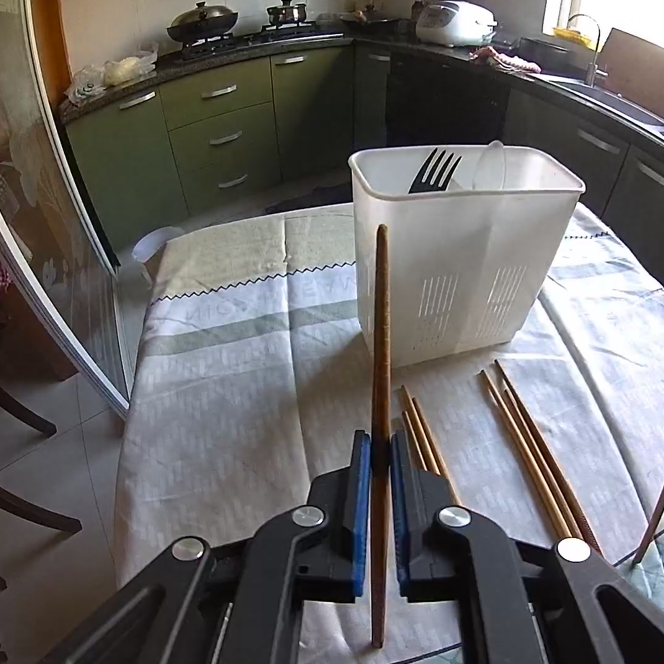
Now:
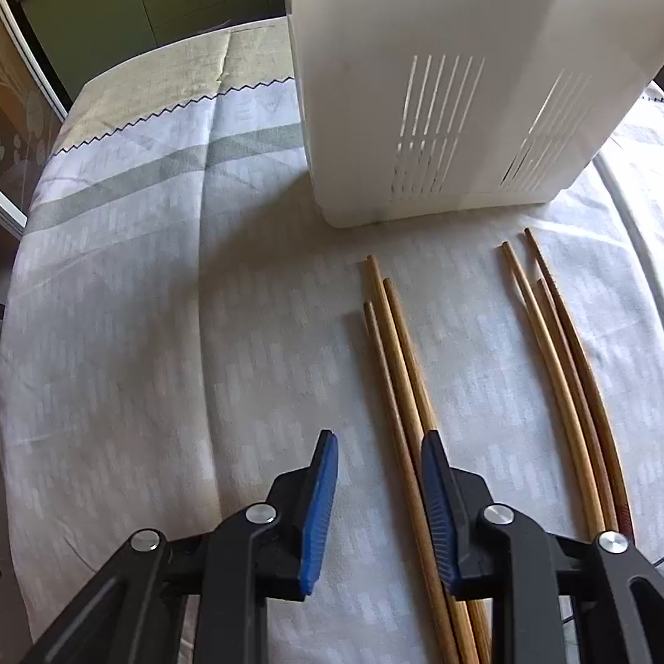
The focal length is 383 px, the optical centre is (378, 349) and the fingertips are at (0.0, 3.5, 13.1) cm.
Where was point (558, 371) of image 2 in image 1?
[521, 441]
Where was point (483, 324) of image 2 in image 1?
[472, 420]
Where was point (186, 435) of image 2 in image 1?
[296, 491]
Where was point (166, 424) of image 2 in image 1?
[282, 485]
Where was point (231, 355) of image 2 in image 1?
[323, 444]
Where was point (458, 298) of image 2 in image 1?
[457, 406]
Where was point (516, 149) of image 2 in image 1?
[482, 313]
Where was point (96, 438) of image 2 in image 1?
[224, 496]
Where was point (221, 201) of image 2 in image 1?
[305, 352]
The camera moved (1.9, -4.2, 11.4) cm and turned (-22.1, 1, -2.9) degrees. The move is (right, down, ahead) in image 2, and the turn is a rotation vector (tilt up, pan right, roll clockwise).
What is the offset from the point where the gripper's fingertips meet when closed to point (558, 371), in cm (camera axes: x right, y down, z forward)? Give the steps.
In image 1: (521, 441)
Lens distortion: too large to triangulate
Estimated depth ≈ 16.2 cm
Right of the camera ≈ 8.3 cm
Down from the camera ≈ 1.0 cm
Offset = (right, down, depth) - fingertips = (8.3, 1.0, 16.2) - (0.0, 3.5, 13.1) = (8.3, -2.5, 3.1) cm
Between the fingers? no
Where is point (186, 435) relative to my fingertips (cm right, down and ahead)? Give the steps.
In image 1: (296, 491)
Lens distortion: too large to triangulate
Estimated depth ≈ 14.7 cm
Right of the camera ≈ -8.2 cm
Down from the camera ≈ 3.7 cm
Offset = (right, down, depth) - fingertips = (-8.2, 3.7, 14.7) - (0.0, 3.5, 13.1) = (-8.2, 0.2, 1.6) cm
Between the fingers? no
